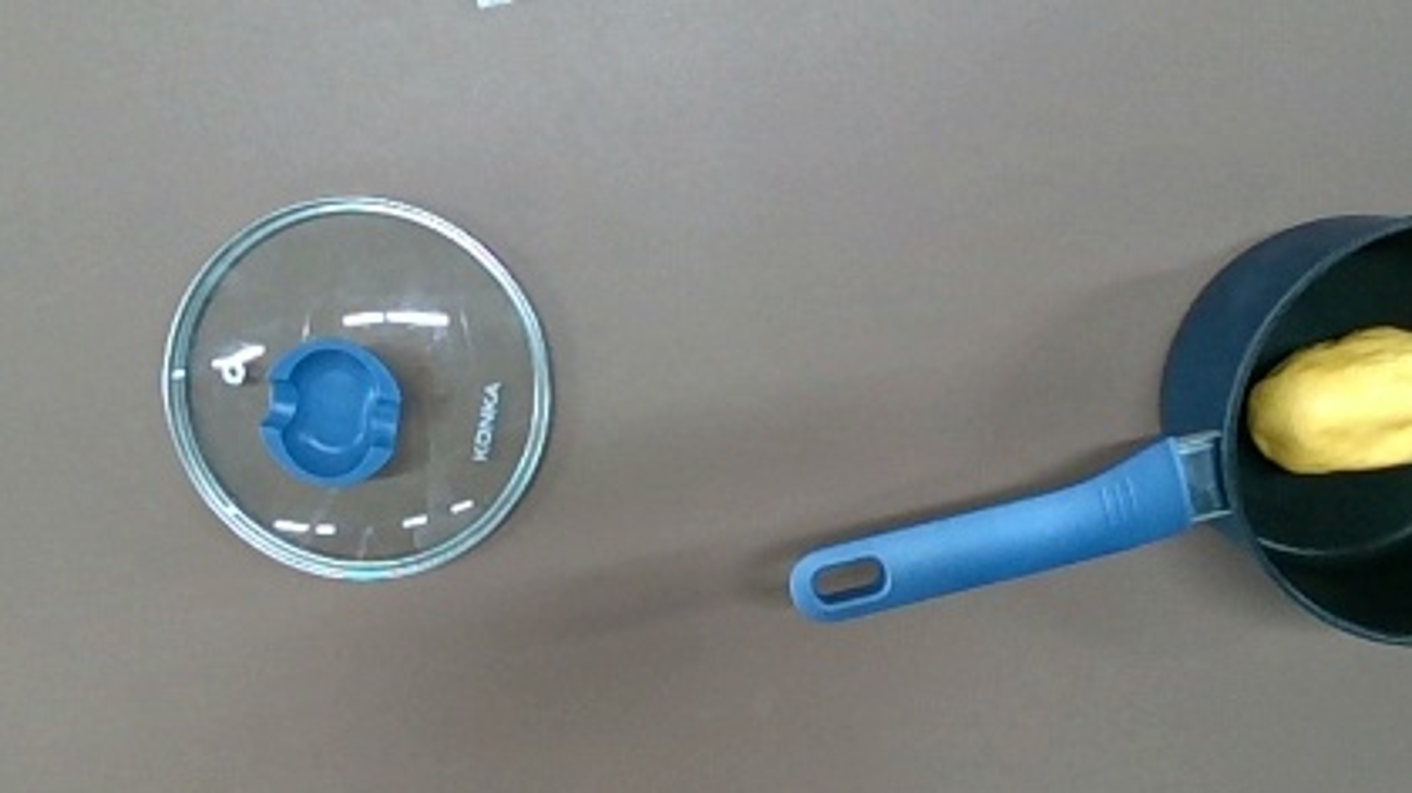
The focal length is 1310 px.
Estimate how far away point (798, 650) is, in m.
0.598
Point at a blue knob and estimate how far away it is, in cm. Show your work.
Position in the image: (331, 425)
Endpoints: (319, 481), (345, 343)
Apparent span = sqrt((345 - 319)**2 + (481 - 343)**2) = 140 px
Actual span ~ 5.8 cm
Depth = focal length * actual span / apparent span = 1310 * 5.8 / 140 = 54.3 cm
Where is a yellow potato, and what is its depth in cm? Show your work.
Position in the image: (1363, 401)
Endpoints: (1355, 335), (1365, 469)
Apparent span = sqrt((1365 - 1355)**2 + (469 - 335)**2) = 134 px
Actual span ~ 5.7 cm
Depth = focal length * actual span / apparent span = 1310 * 5.7 / 134 = 55.7 cm
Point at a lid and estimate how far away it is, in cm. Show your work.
Position in the image: (354, 364)
Endpoints: (221, 252), (495, 525)
Apparent span = sqrt((495 - 221)**2 + (525 - 252)**2) = 387 px
Actual span ~ 17.1 cm
Depth = focal length * actual span / apparent span = 1310 * 17.1 / 387 = 57.9 cm
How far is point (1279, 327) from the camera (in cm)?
57.1
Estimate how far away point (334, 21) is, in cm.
56.1
